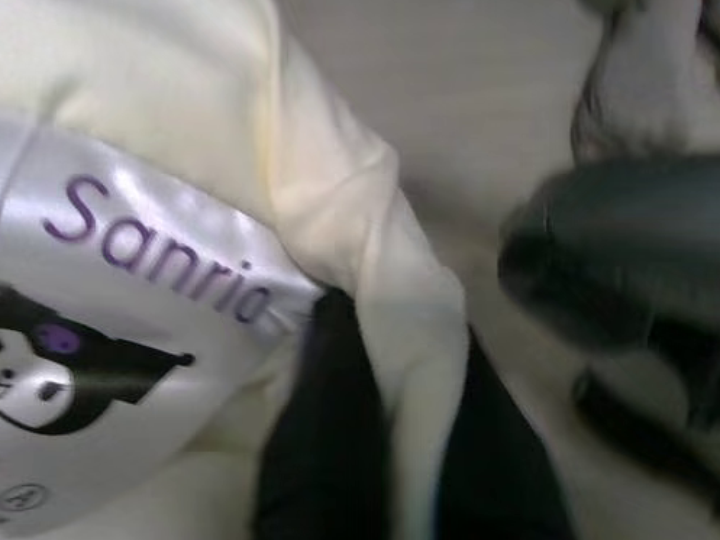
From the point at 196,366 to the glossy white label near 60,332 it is 2.0 cm.
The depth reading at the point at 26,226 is 7.5 cm.
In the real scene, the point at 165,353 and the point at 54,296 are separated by 1.8 cm, point to point.
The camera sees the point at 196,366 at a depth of 8.9 cm.
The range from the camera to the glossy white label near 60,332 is 8.0 cm.
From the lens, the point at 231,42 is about 9.0 cm away.
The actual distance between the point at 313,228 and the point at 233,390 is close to 2.9 cm.
